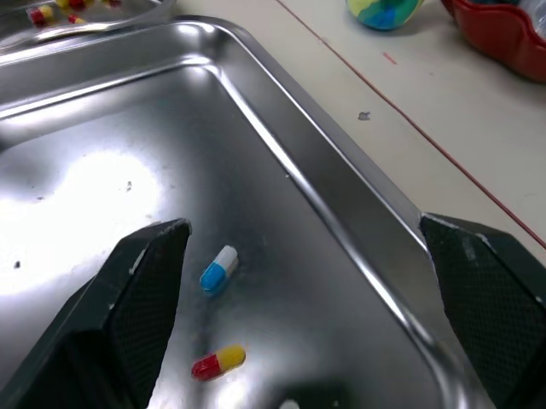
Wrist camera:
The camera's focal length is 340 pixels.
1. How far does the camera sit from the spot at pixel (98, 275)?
Estimated at 65 millimeters.
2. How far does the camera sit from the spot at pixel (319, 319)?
Estimated at 137 millimeters.
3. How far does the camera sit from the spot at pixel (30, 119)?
Estimated at 204 millimeters.
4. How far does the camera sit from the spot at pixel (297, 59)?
Estimated at 251 millimeters.
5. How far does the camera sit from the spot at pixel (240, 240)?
Estimated at 158 millimeters.
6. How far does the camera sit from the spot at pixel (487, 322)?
Estimated at 69 millimeters.
